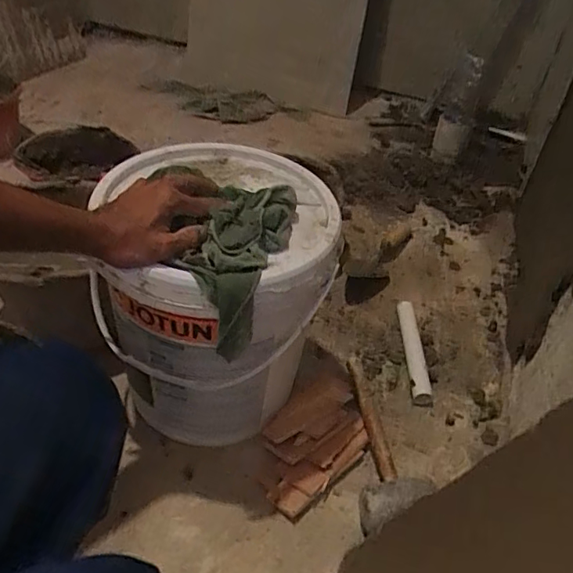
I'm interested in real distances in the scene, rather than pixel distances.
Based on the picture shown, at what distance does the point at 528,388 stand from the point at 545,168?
74.8 centimetres

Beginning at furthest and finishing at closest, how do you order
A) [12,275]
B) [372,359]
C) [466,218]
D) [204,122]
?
[204,122], [466,218], [372,359], [12,275]

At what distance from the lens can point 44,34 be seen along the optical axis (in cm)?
222.8

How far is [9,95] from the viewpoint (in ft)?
5.439

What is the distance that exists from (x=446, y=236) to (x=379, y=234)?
0.535 feet

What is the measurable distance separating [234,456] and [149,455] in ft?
0.416

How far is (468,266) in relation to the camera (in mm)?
1238

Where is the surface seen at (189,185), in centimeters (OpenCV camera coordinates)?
(-11.8, -12.3, 64.7)

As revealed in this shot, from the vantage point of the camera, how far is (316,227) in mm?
678

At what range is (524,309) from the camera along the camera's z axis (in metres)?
1.066

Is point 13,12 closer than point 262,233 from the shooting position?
No

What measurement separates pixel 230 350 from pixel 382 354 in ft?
1.567

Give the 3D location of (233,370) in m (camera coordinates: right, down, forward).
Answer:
(-0.064, 0.102, 0.645)

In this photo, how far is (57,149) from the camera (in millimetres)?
1269

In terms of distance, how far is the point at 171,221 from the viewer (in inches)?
22.72

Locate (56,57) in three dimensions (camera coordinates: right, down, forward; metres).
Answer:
(-0.978, -0.975, 2.255)

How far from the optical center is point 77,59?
7.585 feet

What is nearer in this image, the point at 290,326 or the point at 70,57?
the point at 290,326

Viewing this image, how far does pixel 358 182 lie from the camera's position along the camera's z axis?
1.631 meters

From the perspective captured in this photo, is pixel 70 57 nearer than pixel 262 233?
No

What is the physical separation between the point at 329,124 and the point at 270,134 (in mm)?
220

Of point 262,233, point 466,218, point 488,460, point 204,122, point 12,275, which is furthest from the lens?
point 204,122

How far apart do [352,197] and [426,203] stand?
0.217m
